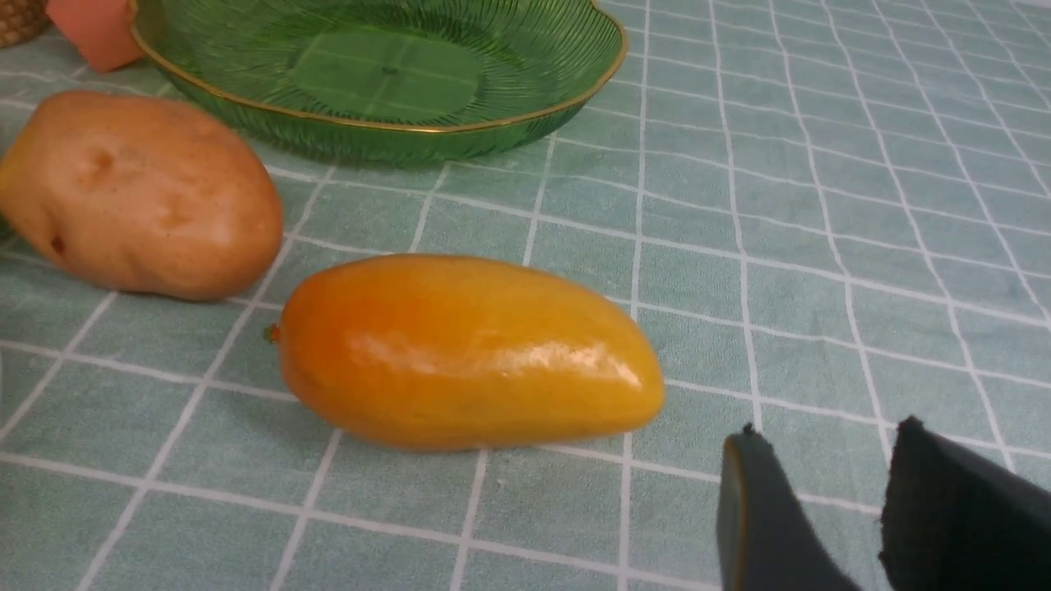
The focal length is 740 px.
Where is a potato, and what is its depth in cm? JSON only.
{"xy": [140, 198], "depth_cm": 23.7}
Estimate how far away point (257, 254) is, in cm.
25.7
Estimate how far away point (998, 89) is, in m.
0.514
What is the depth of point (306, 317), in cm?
21.5
